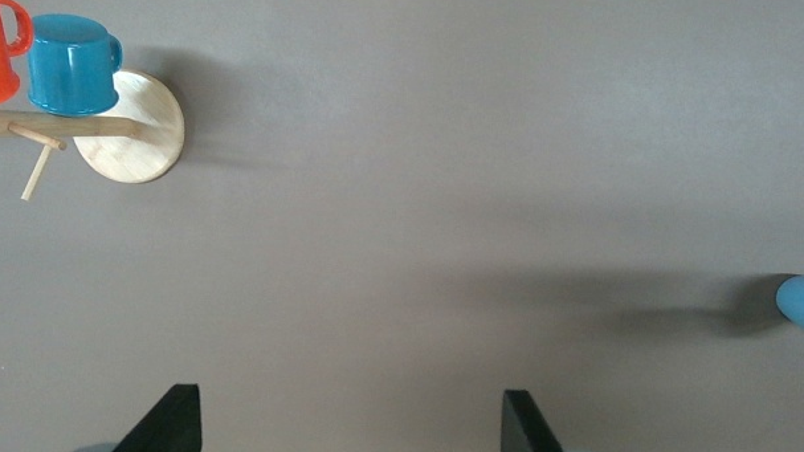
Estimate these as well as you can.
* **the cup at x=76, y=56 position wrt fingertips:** Left by 26 cm / up by 18 cm / forward by 30 cm
